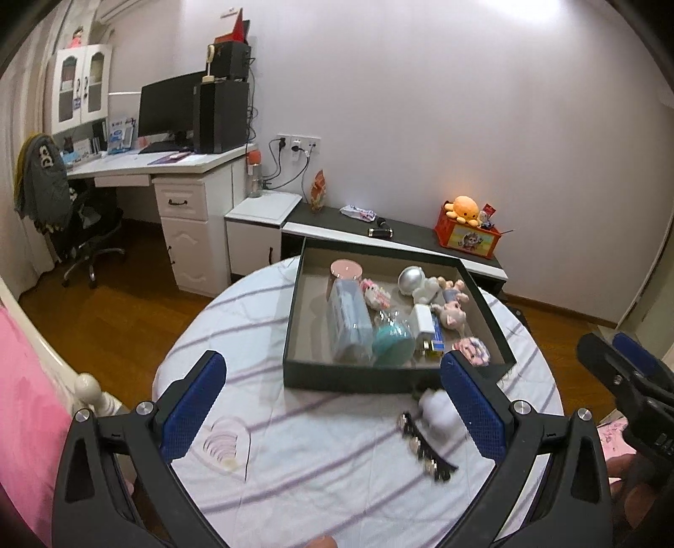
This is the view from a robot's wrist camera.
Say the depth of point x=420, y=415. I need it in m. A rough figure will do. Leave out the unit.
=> 0.25
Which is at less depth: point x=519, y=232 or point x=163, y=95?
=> point x=163, y=95
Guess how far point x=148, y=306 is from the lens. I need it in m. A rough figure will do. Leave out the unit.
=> 1.17
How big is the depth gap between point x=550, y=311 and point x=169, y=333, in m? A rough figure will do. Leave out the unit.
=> 0.52
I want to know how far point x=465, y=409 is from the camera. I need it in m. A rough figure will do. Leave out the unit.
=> 0.08
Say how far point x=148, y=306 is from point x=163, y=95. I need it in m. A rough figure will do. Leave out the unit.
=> 1.24
